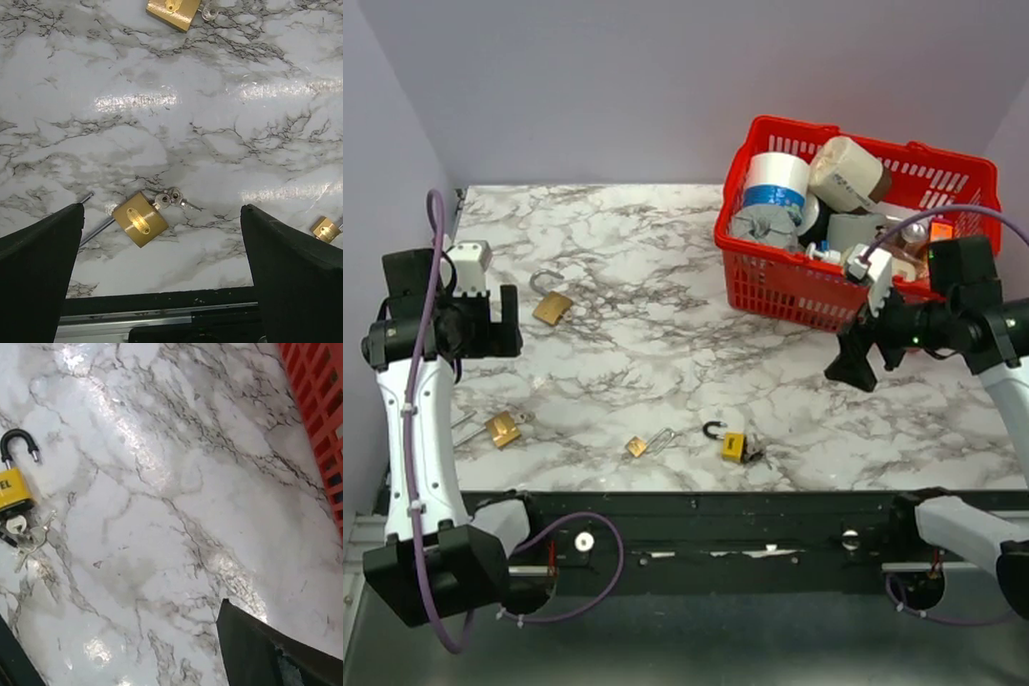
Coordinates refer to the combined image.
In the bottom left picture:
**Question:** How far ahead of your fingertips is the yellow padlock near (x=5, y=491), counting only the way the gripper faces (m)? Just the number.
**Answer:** 0.212

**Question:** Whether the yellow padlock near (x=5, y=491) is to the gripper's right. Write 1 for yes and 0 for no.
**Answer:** 0

